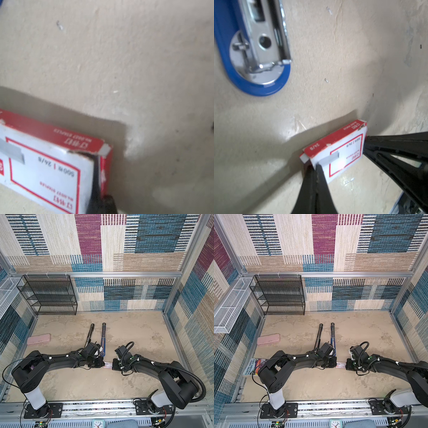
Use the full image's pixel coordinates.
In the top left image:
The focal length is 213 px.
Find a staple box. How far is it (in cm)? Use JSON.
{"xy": [43, 165], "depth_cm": 9.7}
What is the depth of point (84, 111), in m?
0.101
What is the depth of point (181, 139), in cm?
8.4
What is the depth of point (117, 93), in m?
0.093
